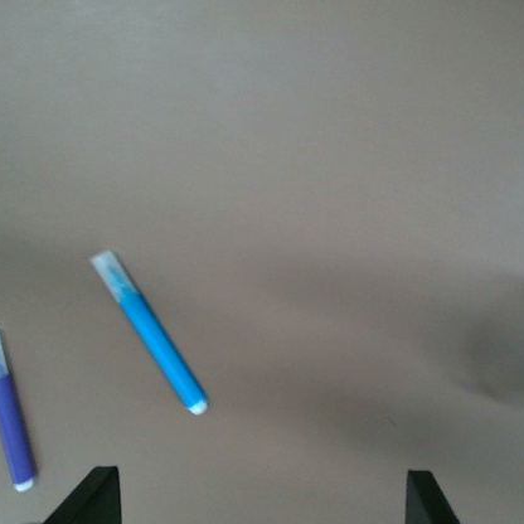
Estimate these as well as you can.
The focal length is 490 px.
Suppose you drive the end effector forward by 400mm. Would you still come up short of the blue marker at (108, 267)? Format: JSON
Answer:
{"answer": false}
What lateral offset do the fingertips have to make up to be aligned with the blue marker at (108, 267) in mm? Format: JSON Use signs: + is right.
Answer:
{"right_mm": -121}
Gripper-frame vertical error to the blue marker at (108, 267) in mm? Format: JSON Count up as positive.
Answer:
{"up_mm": 64}
